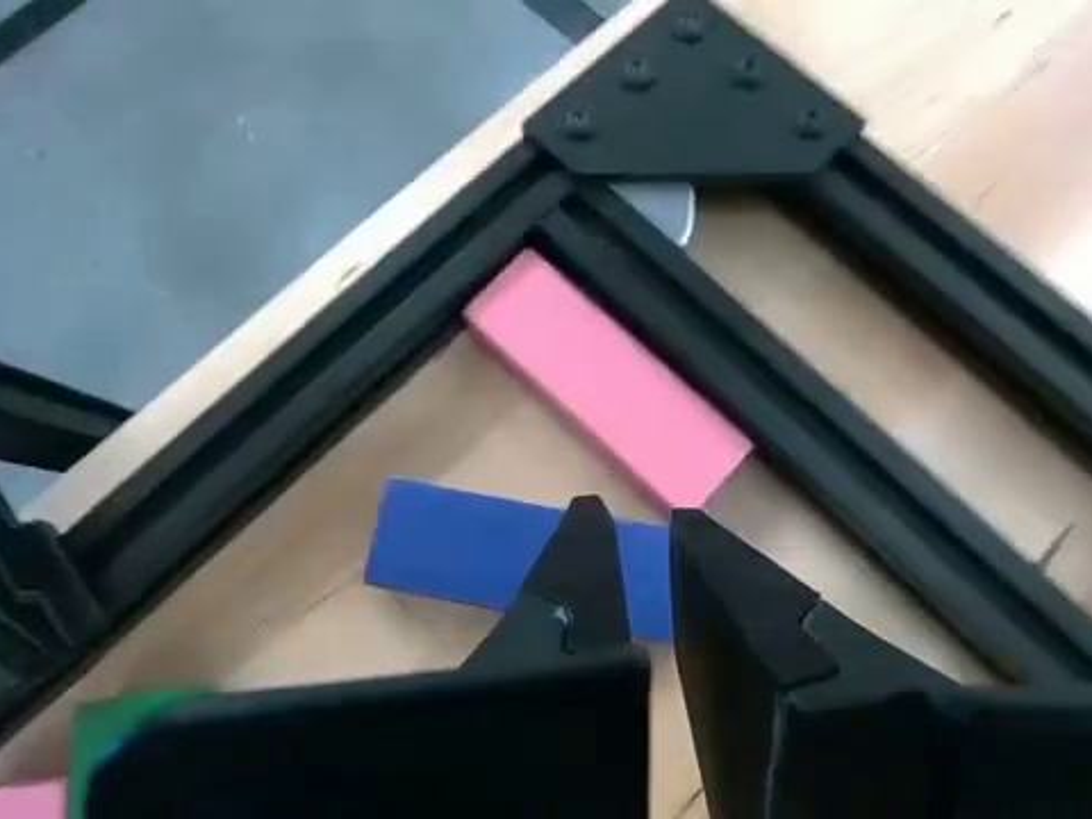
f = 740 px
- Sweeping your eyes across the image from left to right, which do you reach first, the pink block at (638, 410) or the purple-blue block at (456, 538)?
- the purple-blue block
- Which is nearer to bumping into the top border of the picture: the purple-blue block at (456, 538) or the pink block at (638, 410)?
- the pink block
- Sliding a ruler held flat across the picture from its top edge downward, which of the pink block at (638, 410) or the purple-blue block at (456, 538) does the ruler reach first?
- the pink block
